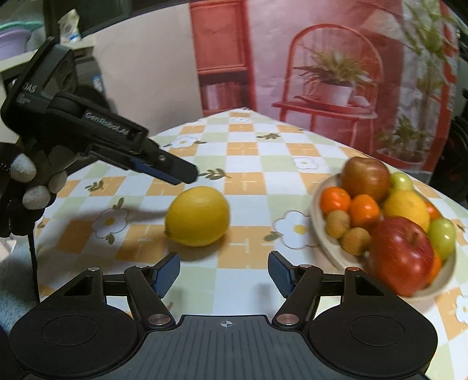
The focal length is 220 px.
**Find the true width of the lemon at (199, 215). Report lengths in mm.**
Just about 59 mm.

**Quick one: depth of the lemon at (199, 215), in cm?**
Depth: 18.6 cm.

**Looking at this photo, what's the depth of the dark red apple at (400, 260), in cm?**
I'd say 11.8 cm.

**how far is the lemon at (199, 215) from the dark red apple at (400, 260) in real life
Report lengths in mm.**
Straight line: 169 mm.

